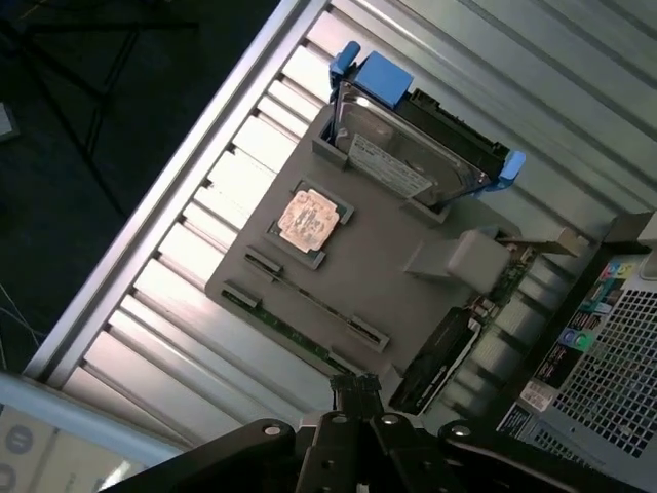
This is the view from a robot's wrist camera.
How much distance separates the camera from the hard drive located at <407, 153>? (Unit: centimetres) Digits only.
24.8
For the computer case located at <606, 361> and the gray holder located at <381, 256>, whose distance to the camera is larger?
gray holder
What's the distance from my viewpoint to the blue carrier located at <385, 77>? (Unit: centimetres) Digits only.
21.4
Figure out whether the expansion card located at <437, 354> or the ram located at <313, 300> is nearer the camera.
expansion card
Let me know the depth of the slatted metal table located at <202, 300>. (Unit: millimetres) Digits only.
371
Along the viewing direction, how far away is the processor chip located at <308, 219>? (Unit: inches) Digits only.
13.8
